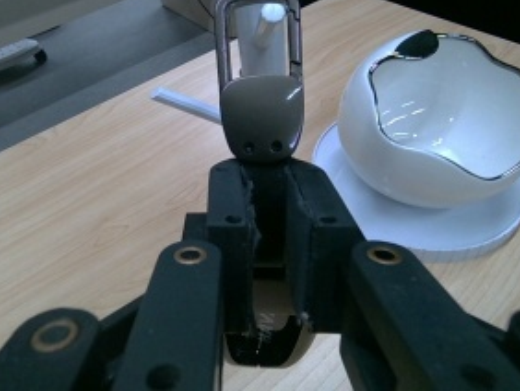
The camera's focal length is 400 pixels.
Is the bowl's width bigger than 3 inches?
yes
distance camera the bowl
13 inches
